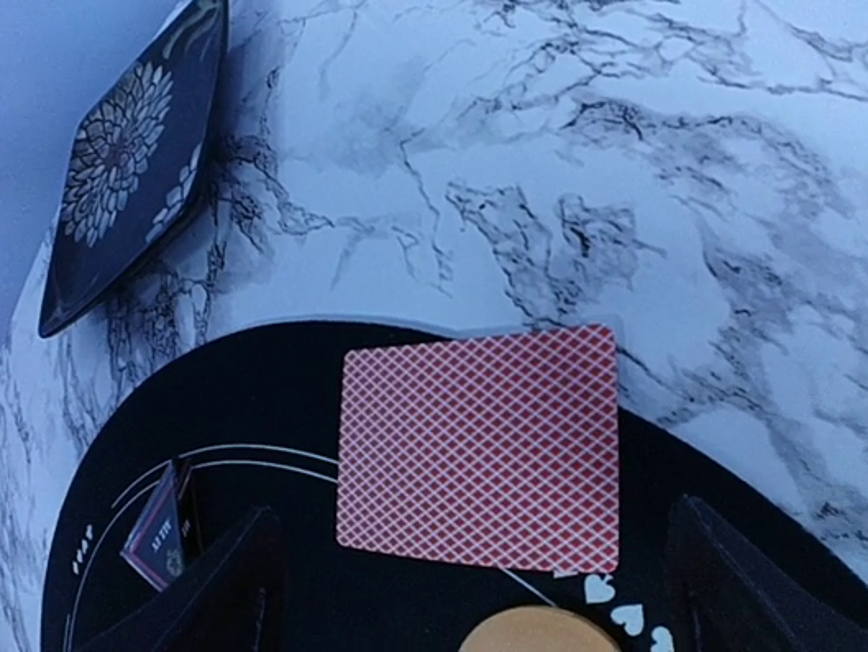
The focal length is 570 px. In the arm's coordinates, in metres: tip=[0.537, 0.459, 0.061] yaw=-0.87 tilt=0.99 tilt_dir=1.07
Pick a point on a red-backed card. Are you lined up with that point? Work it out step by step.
Red-backed card: pixel (478, 447)
Where the gripper would land, going straight down: (561, 527)
Gap right in the picture ≈ -0.023 m
Gap up in the picture ≈ 0.022 m
Picture right, in the arm's axes = (cos(yaw), sin(yaw)) = (cos(-0.87), sin(-0.87)) = (0.645, -0.764)
Picture up, in the arm's axes = (-sin(yaw), cos(yaw)) = (0.764, 0.645)
Move = gap right × picture right + gap up × picture up = -0.023 × (0.645, -0.764) + 0.022 × (0.764, 0.645) = (0.002, 0.032) m
Target = tip + move = (0.537, 0.459) + (0.002, 0.032) = (0.539, 0.491) m
Length of the move = √(0.002² + 0.032²) = 0.032 m
Lined up (within 0.02 m)? 0.032 ≥ 0.02, so no
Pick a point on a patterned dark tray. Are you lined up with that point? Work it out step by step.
Patterned dark tray: pixel (140, 150)
Where the gripper would land, going straight down: (561, 527)
Gap right in the picture ≈ -0.265 m
Gap up in the picture ≈ 0.207 m
Picture right, in the arm's axes = (cos(yaw), sin(yaw)) = (cos(-0.87), sin(-0.87)) = (0.645, -0.764)
Picture up, in the arm's axes = (-sin(yaw), cos(yaw)) = (0.764, 0.645)
Move = gap right × picture right + gap up × picture up = -0.265 × (0.645, -0.764) + 0.207 × (0.764, 0.645) = (-0.013, 0.336) m
Target = tip + move = (0.537, 0.459) + (-0.013, 0.336) = (0.524, 0.795) m
Length of the move = √((-0.013)² + 0.336²) = 0.336 m
Lined up (within 0.02 m)? 0.336 ≥ 0.02, so no
